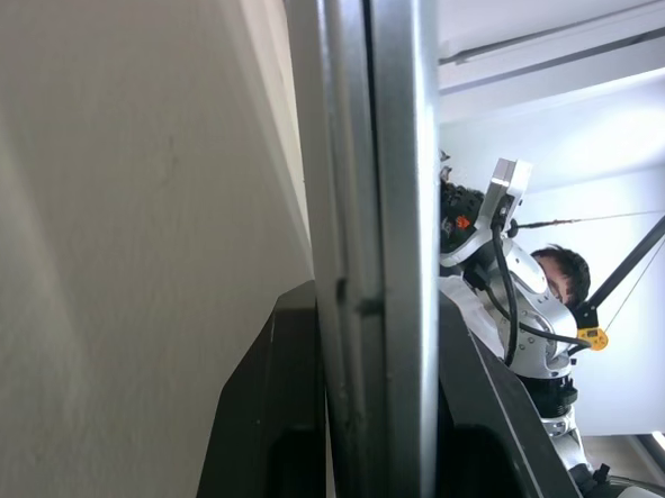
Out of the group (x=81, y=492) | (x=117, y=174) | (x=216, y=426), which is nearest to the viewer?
(x=216, y=426)

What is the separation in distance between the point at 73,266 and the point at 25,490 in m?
0.043

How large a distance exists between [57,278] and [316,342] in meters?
0.060

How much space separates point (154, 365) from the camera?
0.344 feet

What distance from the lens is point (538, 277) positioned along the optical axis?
0.413 m

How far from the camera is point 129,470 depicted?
0.307 ft

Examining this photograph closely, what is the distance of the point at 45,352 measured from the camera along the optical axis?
84mm

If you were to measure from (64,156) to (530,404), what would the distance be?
0.106 m

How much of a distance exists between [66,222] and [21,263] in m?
0.014

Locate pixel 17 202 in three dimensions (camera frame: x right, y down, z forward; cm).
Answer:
(-6.4, -0.9, 8.6)

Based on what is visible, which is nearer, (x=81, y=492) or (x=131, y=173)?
(x=81, y=492)

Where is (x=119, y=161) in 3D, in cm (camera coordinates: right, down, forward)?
(-5.5, -2.3, 11.2)

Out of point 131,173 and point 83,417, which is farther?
point 131,173

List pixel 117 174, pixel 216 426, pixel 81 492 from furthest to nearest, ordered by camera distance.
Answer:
pixel 117 174
pixel 81 492
pixel 216 426

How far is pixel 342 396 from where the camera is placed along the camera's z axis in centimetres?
6.1

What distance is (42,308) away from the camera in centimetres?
8.5

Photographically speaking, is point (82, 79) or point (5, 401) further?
point (82, 79)

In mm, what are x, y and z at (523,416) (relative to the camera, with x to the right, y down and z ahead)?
(28, 24, 64)

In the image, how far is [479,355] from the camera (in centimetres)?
7.1

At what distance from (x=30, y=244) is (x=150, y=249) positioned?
30mm

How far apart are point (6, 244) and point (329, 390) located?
0.226 feet

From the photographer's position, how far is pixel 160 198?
122 mm

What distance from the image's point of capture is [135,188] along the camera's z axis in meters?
0.114
